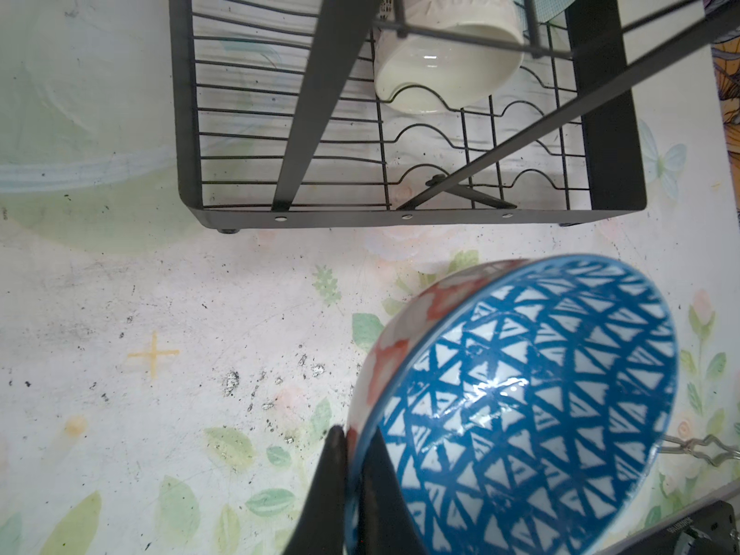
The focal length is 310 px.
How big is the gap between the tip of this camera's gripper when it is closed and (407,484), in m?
0.05

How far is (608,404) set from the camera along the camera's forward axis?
13.8 centimetres

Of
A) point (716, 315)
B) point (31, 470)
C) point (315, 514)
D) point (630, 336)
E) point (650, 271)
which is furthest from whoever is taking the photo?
point (716, 315)

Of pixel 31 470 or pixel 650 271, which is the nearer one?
pixel 31 470

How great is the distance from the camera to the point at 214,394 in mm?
240

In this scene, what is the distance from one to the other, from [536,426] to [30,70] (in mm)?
383

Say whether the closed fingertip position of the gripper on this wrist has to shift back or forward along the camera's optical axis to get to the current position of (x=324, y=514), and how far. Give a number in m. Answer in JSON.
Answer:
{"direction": "back", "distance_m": 0.036}

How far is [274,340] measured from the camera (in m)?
0.26

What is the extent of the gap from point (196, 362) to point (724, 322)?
2.236ft

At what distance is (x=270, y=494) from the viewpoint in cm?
25.1

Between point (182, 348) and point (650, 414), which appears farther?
point (182, 348)

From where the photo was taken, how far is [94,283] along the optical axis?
8.51 inches

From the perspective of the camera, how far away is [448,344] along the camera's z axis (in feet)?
0.45

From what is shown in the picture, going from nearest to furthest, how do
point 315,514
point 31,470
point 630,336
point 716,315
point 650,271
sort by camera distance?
1. point 315,514
2. point 630,336
3. point 31,470
4. point 650,271
5. point 716,315

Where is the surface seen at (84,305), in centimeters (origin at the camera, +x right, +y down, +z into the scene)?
(-20.5, 1.9, 21.3)

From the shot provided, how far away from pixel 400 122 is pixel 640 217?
35.2 cm

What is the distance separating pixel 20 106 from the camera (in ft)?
0.67

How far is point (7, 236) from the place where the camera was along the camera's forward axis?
0.656ft

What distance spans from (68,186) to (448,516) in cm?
30.5

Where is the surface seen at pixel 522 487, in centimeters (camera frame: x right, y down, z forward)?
(6.5, 8.4, 14.1)

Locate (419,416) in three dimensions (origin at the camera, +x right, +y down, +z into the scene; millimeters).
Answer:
(21, 55, 136)

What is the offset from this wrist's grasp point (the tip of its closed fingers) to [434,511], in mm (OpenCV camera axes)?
(31, 40, 35)

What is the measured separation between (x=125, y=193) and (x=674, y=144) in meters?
0.67

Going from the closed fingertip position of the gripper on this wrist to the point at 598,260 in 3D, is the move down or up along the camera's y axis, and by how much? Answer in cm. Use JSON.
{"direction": "up", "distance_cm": 5.3}

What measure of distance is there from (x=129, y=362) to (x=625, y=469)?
0.963ft

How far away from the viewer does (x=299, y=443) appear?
0.856 feet
